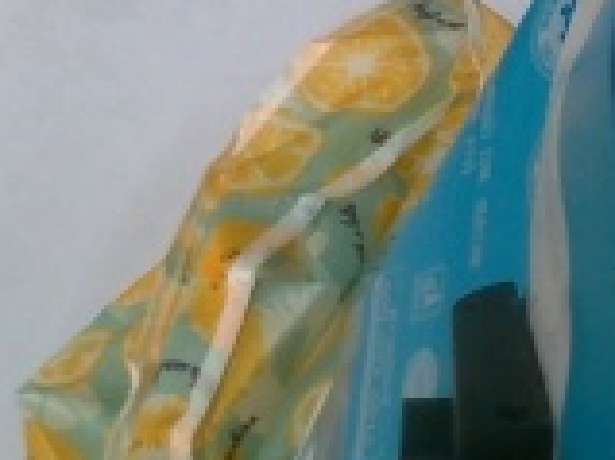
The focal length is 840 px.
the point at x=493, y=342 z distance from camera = 9.3cm
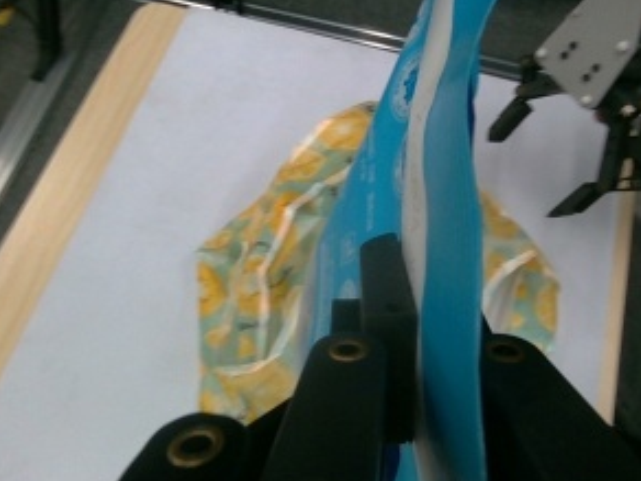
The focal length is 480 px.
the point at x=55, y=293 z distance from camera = 44.5cm
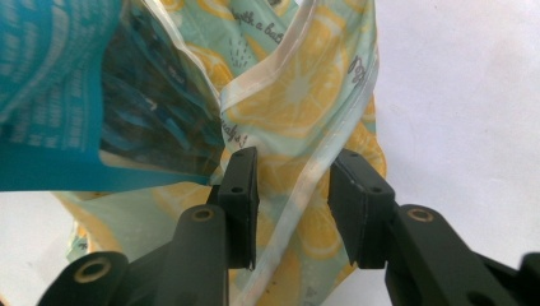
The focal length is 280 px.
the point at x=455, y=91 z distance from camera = 21.3cm
